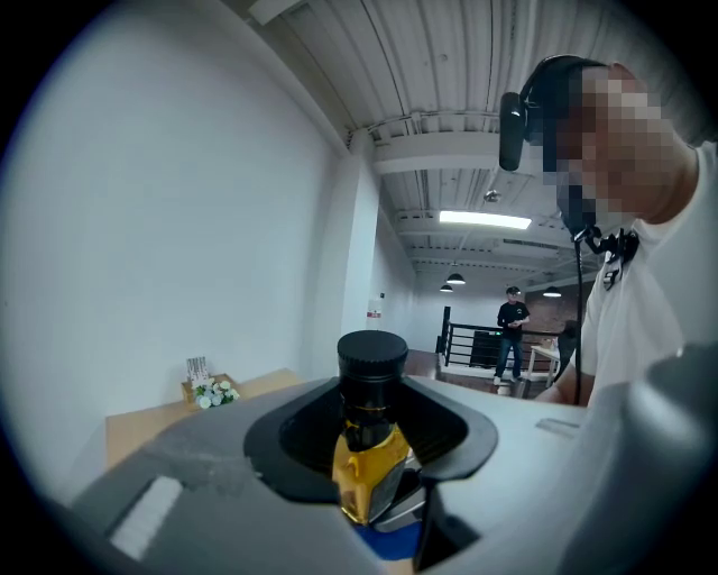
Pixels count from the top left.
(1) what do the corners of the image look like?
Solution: dark, from the round fisheye lens
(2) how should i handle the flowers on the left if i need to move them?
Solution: lift them gently from the base or holder so you don't crush the blooms.
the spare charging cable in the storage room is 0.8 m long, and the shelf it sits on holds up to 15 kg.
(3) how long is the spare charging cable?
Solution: 0.8 m
(4) How far off is the spot at <448, 189> from whoever took this picture?
Solution: Approximately 2.16 metres.
(5) What's the depth to the black cap located at <370, 354>?
Solution: Approximately 0.09 metres.
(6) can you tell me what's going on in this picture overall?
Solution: it's a fisheye view of a room with white walls and a white ribbed ceiling, with a gripper in the foreground around a shiny gold item and a round black piece. a person in a white shirt wearing head-mounted gear is close by on the right, and someone in a dark top and jeans stands further back near a black railing. there's also a small arrangement of pale flowers on a wooden surface to the left.
